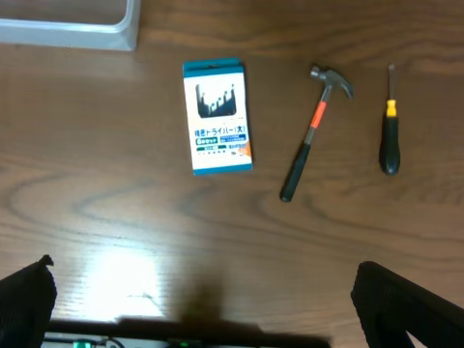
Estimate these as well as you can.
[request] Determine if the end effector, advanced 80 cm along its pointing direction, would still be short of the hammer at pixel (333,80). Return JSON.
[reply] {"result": false}
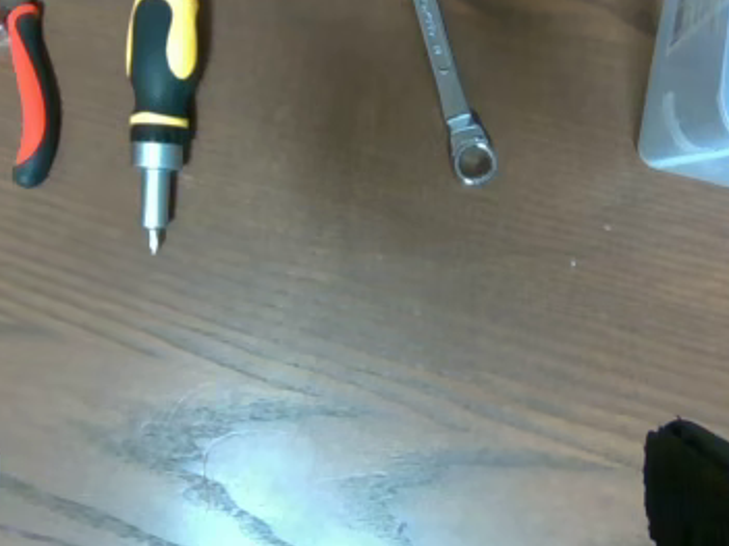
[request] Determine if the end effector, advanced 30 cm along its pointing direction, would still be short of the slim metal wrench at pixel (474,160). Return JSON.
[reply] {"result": false}
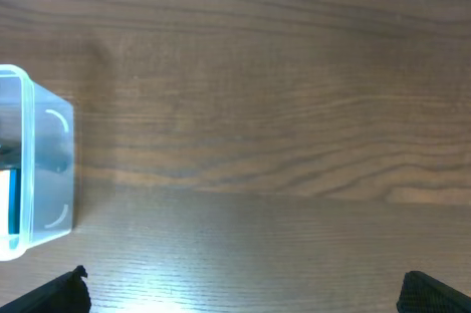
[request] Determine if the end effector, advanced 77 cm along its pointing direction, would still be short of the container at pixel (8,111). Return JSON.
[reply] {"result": false}
